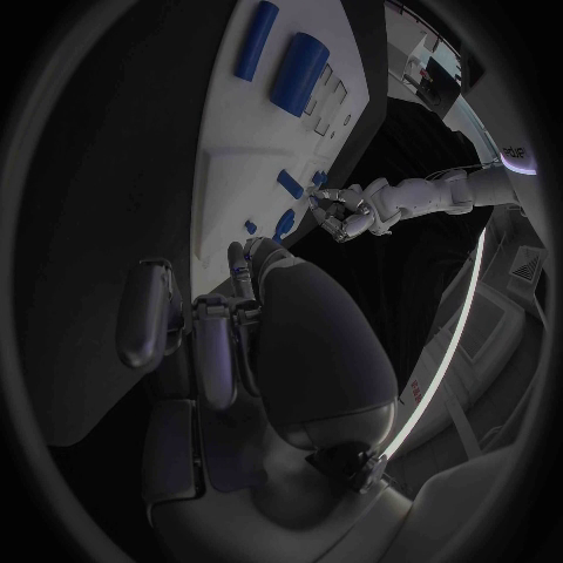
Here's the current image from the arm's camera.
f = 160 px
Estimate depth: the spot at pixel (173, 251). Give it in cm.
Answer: Approx. 15.3 cm.
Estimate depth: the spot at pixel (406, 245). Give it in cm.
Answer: Approx. 83.2 cm.
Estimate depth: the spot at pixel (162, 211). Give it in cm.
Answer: Approx. 11.3 cm.
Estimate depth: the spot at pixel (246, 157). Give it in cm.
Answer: Approx. 13.2 cm.
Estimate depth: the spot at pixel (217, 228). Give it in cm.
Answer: Approx. 16.5 cm.
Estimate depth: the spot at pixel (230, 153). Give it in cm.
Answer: Approx. 11.7 cm.
